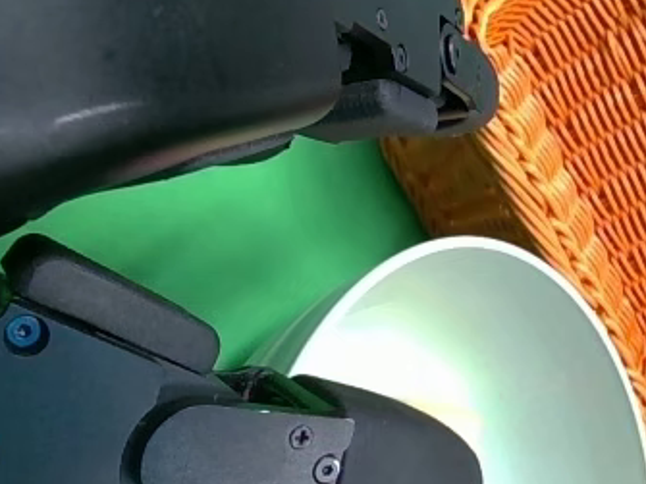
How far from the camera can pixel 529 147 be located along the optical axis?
0.422 metres

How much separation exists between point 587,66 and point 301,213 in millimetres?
199

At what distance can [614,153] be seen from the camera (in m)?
0.430

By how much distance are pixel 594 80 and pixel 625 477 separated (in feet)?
0.741

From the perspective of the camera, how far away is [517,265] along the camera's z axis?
26.1cm

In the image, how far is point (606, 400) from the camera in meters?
0.288

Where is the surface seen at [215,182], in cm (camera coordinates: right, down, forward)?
(-4.2, -2.3, 29.9)

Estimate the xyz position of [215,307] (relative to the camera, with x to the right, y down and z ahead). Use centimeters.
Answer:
(-4.1, 2.5, 28.8)

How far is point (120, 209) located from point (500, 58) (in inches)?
9.26

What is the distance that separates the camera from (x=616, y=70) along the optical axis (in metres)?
0.413

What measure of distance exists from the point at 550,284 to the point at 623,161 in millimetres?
199

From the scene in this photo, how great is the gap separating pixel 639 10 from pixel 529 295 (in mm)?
206

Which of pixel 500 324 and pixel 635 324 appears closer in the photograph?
pixel 500 324

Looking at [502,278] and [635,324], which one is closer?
[502,278]

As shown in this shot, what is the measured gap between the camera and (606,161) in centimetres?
43.3

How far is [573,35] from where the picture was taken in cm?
41.3

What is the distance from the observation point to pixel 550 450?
12.15 inches

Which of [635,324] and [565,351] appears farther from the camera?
[635,324]

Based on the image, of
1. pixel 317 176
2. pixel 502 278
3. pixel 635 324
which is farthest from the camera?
pixel 635 324

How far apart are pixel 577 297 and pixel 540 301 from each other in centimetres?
1.3

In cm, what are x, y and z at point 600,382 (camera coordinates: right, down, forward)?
(10.9, 5.5, 28.7)

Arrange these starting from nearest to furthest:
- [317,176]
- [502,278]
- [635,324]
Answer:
[502,278], [317,176], [635,324]

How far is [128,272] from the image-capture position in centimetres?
26.8
